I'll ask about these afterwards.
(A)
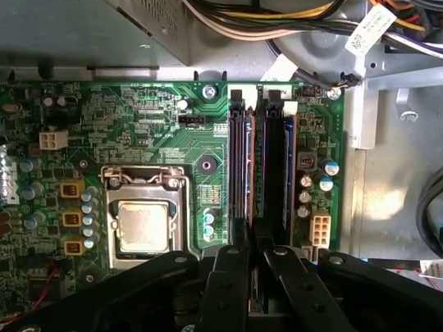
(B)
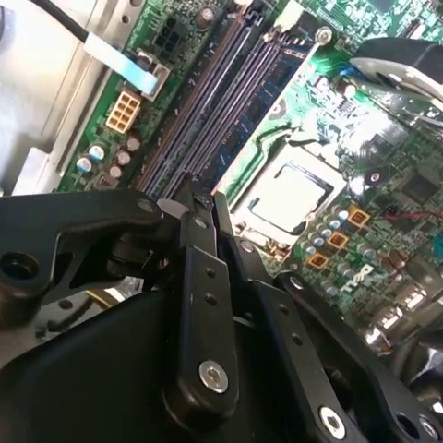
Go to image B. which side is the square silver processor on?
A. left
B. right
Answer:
B. right
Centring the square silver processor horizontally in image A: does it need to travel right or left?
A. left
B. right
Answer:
B. right
